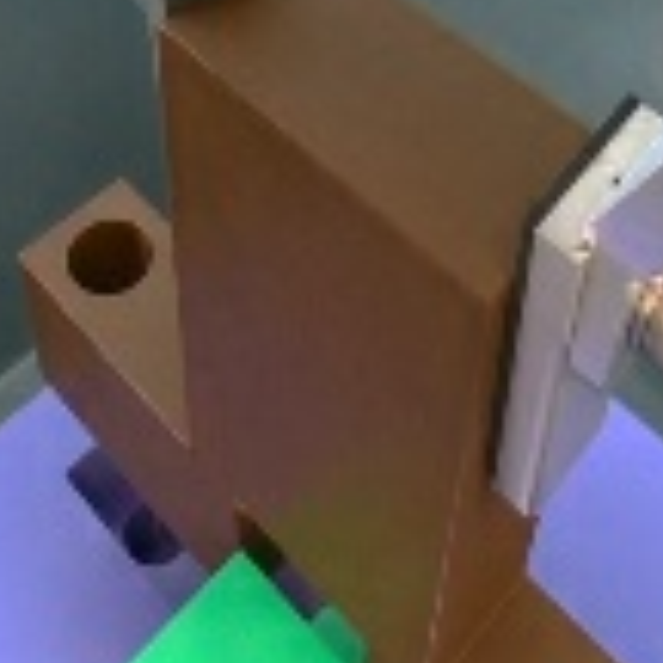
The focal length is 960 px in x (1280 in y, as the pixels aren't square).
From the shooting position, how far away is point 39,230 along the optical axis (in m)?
0.353

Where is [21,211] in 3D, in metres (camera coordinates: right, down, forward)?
(-0.110, -0.031, 0.345)

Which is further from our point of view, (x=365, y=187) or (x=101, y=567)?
(x=101, y=567)

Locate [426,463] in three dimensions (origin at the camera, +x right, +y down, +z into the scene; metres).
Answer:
(0.013, 0.014, 0.130)

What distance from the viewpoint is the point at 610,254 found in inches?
4.05

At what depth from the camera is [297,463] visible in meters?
0.156

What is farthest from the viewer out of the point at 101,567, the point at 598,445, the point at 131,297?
the point at 598,445

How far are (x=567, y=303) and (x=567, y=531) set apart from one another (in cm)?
16.4

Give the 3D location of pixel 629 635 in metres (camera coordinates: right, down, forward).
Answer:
(0.077, 0.059, 0.244)

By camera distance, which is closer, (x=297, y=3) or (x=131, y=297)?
(x=297, y=3)

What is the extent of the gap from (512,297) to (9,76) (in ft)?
0.849

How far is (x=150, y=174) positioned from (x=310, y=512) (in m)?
0.246

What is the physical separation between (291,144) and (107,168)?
0.848 ft

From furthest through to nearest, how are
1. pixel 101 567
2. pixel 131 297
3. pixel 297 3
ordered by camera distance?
pixel 101 567
pixel 131 297
pixel 297 3

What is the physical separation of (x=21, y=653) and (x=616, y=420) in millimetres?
174

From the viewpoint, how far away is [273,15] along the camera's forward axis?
0.139 meters

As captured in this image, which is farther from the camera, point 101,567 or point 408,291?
point 101,567

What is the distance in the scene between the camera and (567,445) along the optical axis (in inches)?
4.92

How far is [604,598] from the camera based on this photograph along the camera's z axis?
0.249 m

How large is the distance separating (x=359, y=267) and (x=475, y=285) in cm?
1.8

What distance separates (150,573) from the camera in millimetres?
266

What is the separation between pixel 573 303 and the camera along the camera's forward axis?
0.107 m

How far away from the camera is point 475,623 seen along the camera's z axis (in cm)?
16.0
